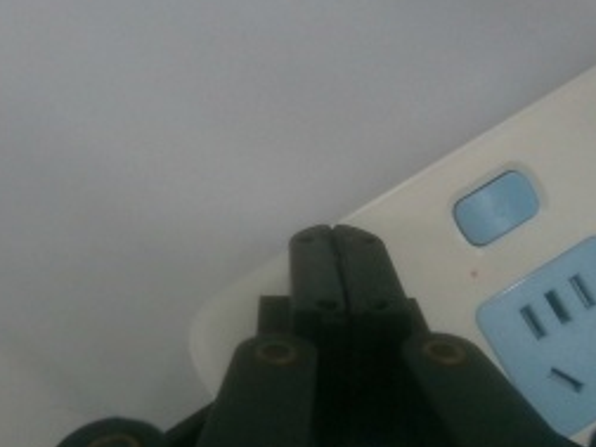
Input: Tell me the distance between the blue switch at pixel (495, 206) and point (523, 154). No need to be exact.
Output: distance from the blue switch at pixel (495, 206) to point (523, 154) is roughly 13 millimetres
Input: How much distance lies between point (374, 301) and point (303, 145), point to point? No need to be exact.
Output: From point (374, 301) to point (303, 145) it is 73 millimetres.
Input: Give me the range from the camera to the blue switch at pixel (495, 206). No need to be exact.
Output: The blue switch at pixel (495, 206) lies at roughly 114 millimetres from the camera.
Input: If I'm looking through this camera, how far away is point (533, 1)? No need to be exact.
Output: Point (533, 1) is at a depth of 149 millimetres.
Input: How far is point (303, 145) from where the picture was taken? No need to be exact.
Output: From where the picture was taken, point (303, 145) is about 144 millimetres away.
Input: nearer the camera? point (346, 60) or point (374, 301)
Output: Looking at point (346, 60) and point (374, 301), what sits nearer the lens is point (374, 301).
